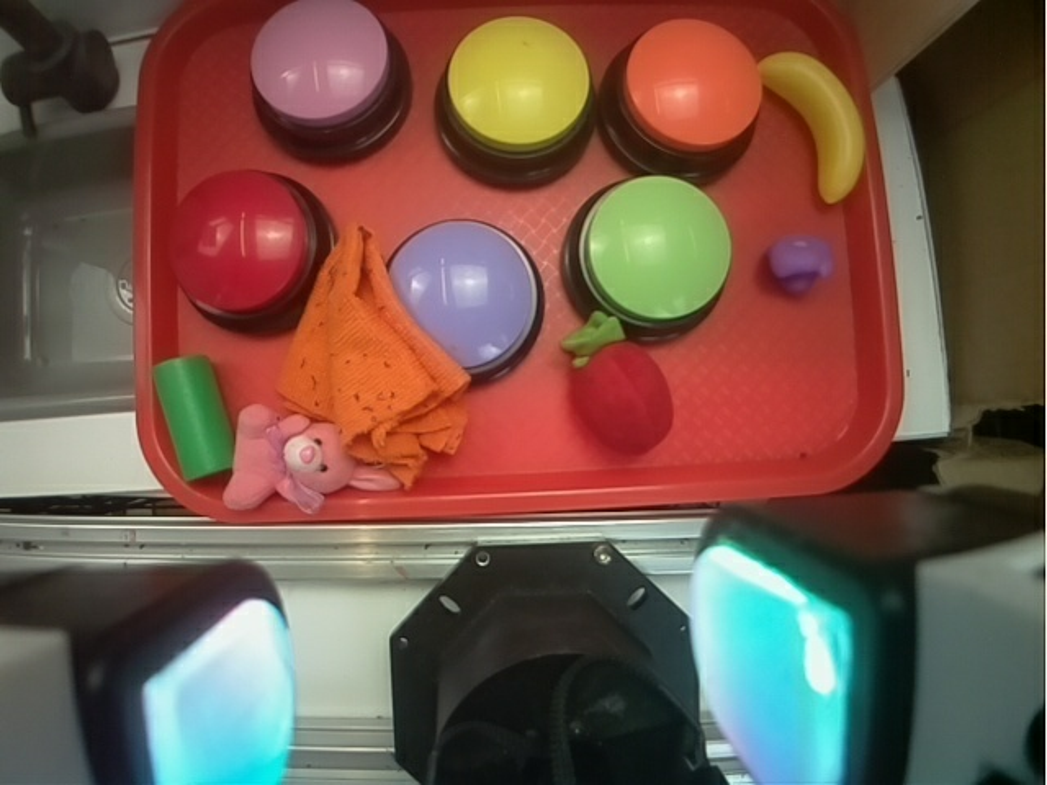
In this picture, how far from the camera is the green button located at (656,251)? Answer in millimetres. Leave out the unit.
257

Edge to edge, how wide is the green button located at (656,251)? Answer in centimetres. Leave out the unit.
7.6

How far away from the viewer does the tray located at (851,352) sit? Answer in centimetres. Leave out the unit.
29.3

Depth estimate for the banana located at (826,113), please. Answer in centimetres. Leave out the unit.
27.3

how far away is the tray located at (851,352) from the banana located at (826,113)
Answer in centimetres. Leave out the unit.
13.0

